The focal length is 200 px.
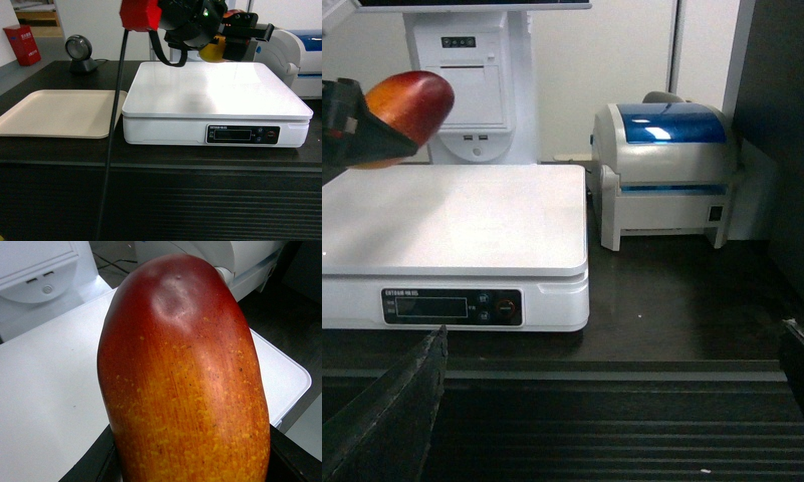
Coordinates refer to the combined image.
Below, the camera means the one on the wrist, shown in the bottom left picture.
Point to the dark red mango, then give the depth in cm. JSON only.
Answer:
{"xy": [186, 382], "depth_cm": 6.0}

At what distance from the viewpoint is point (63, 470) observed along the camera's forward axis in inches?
5.55

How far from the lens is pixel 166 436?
0.061 m

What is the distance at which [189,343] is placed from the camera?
6.2cm

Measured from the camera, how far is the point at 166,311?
64mm

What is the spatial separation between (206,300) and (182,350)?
0.020 m

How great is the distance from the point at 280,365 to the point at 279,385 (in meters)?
0.028

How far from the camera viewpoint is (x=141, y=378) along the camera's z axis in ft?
0.204

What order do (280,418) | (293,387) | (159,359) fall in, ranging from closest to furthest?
(159,359)
(280,418)
(293,387)

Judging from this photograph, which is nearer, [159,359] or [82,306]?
[159,359]

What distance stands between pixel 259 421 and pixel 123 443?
47mm

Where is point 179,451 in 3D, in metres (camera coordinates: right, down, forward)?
(0.004, 0.025, 0.060)

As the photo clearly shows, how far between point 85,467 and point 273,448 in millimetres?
62

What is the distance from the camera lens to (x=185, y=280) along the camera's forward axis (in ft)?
0.227

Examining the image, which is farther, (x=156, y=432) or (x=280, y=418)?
(x=280, y=418)

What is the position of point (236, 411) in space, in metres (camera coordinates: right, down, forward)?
(0.023, 0.015, 0.067)

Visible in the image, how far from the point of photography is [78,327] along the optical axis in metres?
0.284

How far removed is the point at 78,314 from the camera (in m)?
0.291
